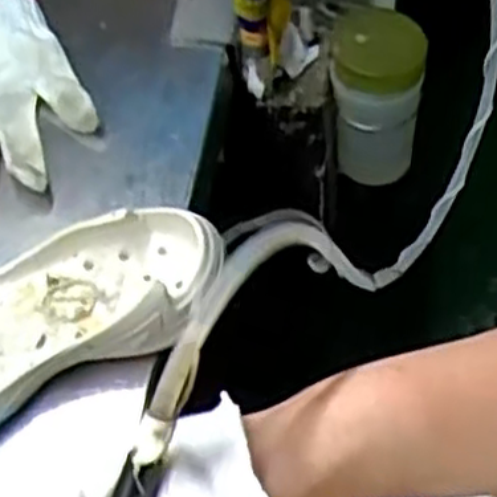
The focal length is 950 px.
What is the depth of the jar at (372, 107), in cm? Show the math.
Endpoints: (381, 7), (367, 186)
Physical span: about 14.8 cm
Span in pixels = sqrt((381 - 367)^2 + (186 - 7)^2) = 180 px
Distance from the camera = focal length * physical span / span in pixels = 950 * 14.8 / 180 = 78.1 cm
